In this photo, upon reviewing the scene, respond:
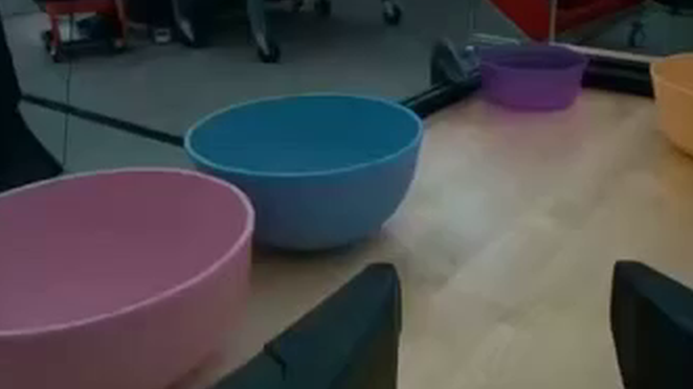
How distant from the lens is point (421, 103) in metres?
0.674

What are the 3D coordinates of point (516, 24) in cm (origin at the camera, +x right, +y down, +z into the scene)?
(78.7, -79.2, 305.0)

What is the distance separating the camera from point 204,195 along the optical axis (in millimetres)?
374

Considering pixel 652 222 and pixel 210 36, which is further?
pixel 210 36

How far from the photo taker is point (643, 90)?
700mm

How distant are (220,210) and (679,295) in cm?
29.8

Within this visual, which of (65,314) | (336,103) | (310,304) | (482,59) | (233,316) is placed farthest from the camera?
(482,59)

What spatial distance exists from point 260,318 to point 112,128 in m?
2.555

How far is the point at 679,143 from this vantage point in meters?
0.545

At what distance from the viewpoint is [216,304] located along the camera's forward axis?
0.994 ft

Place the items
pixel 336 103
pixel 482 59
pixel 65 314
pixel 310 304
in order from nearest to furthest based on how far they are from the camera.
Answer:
pixel 65 314, pixel 310 304, pixel 336 103, pixel 482 59

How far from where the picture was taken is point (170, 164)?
242.6 cm

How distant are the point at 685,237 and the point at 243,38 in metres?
3.757

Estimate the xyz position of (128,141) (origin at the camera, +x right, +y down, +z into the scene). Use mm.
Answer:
(-782, -197, 2626)

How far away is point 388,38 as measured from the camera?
384.0 cm

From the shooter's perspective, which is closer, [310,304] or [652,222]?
[310,304]

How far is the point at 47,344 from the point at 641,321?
0.234 meters

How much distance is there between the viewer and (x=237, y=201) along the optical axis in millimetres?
352

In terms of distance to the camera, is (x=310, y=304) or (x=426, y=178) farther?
(x=426, y=178)

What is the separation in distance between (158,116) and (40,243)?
102.47 inches

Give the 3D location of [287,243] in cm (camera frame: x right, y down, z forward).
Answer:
(-3.4, 2.9, 42.0)

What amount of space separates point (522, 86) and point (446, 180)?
0.195 m

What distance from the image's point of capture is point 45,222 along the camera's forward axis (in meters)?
0.375
